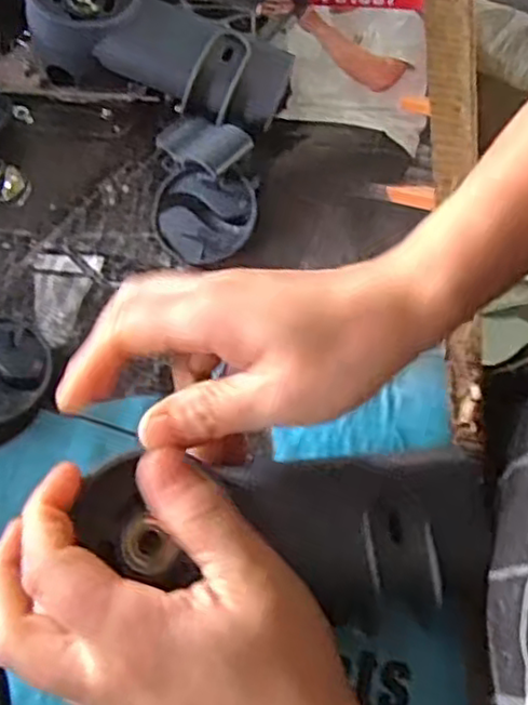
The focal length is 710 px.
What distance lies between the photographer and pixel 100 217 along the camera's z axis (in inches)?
15.38

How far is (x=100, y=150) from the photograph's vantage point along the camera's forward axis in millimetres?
410

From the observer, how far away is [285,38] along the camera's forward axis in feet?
1.521

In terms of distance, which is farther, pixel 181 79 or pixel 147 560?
pixel 181 79

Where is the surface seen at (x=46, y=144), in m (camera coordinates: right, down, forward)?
(-0.129, -0.124, 0.407)

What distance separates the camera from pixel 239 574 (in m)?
0.249

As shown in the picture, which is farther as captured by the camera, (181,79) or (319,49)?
(319,49)

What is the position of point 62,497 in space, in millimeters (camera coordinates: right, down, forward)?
(-72, 50, 260)

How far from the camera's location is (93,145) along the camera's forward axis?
1.348 feet

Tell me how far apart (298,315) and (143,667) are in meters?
0.121

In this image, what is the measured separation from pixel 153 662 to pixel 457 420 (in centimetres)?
18.0

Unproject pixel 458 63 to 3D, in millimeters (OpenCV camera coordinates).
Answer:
(130, -193, 460)

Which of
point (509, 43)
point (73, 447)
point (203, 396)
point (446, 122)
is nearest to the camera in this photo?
point (203, 396)

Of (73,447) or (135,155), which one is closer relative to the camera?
(73,447)

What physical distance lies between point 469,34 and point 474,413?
28.1cm

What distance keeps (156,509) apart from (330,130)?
26.6 cm

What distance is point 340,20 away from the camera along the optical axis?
18.45 inches

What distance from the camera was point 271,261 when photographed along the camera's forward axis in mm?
385

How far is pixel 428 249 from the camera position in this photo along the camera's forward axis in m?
0.267

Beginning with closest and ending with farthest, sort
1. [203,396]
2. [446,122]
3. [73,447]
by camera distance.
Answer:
1. [203,396]
2. [73,447]
3. [446,122]

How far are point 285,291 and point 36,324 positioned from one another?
0.159 meters

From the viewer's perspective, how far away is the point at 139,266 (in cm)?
38.3

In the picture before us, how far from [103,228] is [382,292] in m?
0.192
